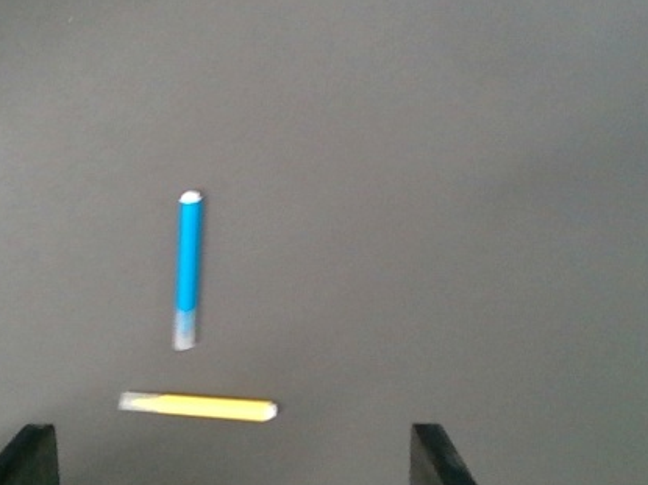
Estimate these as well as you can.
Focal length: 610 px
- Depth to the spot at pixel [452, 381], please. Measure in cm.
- approximately 53.1 centimetres
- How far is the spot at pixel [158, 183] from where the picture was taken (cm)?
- approximately 47.3 centimetres
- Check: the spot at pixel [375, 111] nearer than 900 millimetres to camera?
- yes
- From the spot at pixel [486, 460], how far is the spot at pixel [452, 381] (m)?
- approximately 0.084 metres
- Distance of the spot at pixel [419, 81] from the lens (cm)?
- approximately 46.8 centimetres
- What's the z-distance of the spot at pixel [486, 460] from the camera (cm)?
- approximately 55.1 centimetres
